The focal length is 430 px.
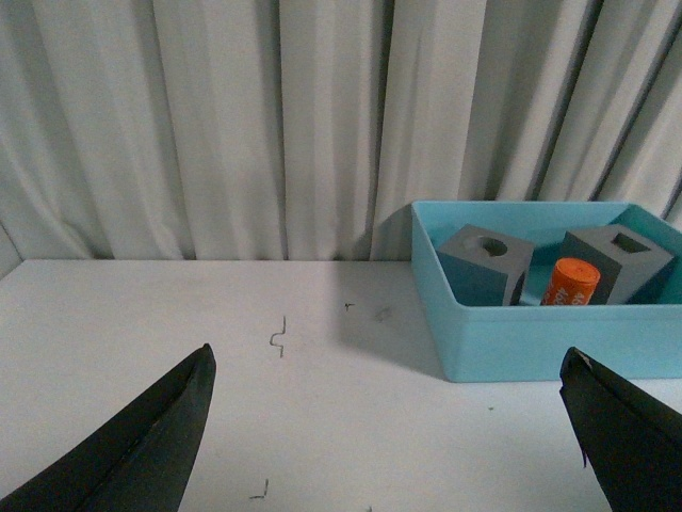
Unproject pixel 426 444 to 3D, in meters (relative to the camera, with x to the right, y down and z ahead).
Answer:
(0.077, 0.163, 0.380)

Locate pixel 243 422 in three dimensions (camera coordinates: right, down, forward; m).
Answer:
(-0.091, 0.150, 0.397)

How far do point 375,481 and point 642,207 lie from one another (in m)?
0.501

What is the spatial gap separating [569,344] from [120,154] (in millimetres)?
548

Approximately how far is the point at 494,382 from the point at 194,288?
39.4cm

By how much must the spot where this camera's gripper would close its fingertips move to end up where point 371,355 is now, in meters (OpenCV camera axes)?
(0.025, 0.083, 0.372)

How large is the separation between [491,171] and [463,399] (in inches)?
12.40

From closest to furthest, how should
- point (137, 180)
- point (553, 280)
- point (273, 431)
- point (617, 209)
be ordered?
point (273, 431) < point (553, 280) < point (137, 180) < point (617, 209)

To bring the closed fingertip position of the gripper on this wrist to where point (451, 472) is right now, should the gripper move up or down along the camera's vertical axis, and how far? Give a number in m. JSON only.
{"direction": "down", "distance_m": 0.156}

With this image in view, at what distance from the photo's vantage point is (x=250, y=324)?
517 millimetres

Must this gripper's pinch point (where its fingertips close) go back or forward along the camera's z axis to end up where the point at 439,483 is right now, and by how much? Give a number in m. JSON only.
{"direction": "forward", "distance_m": 0.246}

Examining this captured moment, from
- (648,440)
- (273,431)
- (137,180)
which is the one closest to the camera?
(648,440)

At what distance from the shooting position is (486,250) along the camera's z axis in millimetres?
508

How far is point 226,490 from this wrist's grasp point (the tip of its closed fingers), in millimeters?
308

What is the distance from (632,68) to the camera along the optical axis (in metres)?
0.486

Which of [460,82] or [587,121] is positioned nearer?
[460,82]

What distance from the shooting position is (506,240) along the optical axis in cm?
51.5

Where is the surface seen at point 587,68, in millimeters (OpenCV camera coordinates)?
(291, -228, 496)

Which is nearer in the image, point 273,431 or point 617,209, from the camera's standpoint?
point 273,431

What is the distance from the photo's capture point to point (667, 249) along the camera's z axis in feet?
1.694

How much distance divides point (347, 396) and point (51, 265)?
1.619ft

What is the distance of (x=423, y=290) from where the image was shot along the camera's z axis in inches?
20.68

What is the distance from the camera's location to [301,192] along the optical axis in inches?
22.22

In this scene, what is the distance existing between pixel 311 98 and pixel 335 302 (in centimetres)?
25.0

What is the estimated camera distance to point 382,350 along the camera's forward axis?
1.577 ft

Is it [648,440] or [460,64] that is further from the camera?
[460,64]

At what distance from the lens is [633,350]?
415 mm
